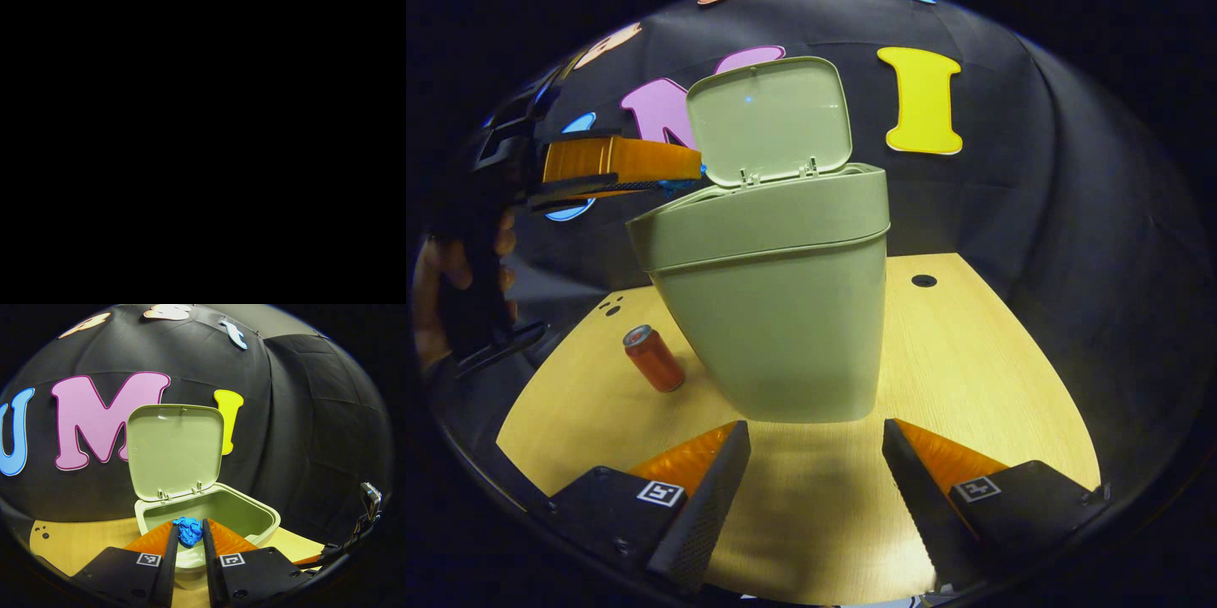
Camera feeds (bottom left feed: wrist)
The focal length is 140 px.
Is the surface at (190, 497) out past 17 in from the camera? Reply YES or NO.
NO.

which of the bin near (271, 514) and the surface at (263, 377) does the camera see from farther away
That's the surface at (263, 377).

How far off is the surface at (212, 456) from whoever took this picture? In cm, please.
Roughly 27.9 cm.

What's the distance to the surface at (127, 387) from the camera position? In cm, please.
The depth is 29.2 cm.

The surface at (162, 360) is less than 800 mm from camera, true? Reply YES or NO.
YES.

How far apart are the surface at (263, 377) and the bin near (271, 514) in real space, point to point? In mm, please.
Estimated: 732 mm.

